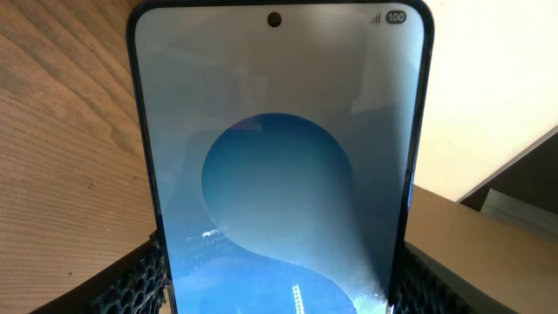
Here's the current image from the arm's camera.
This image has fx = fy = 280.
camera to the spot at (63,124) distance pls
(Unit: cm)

18.6 centimeters

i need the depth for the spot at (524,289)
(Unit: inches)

29.0 inches

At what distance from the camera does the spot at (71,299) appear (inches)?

2.3 inches

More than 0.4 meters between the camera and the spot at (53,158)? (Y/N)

N

